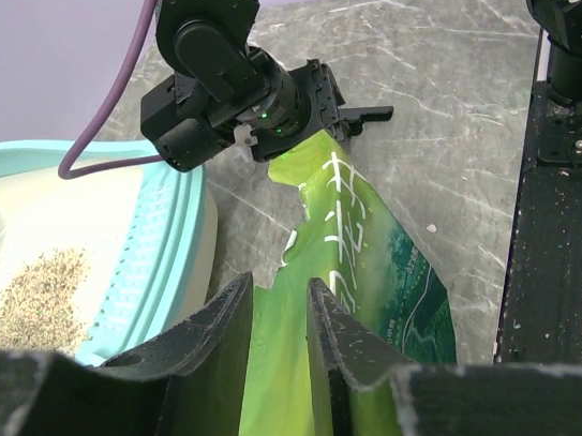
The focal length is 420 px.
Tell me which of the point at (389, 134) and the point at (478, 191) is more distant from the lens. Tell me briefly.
the point at (389, 134)
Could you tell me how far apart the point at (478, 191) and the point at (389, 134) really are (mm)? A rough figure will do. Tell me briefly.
approx 132 millimeters
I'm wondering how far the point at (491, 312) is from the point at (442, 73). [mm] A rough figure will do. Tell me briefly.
About 314 millimeters, straight-line.
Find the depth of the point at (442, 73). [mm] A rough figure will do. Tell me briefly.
527 millimeters, roughly.
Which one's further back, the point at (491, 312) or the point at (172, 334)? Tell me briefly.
The point at (491, 312) is the farther one.
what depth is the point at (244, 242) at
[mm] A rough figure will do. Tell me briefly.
About 500 millimeters from the camera.
